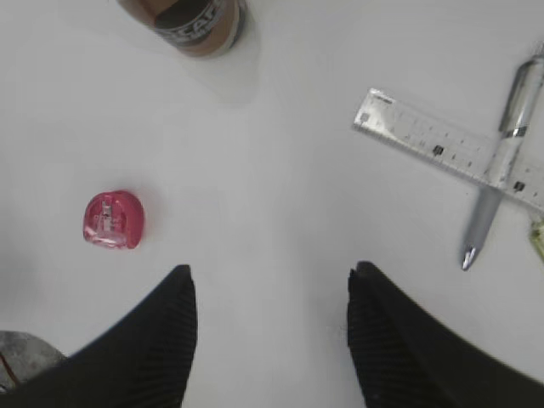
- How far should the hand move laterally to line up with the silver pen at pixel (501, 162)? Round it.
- right: 14cm
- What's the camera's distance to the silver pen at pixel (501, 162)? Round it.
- ~25cm
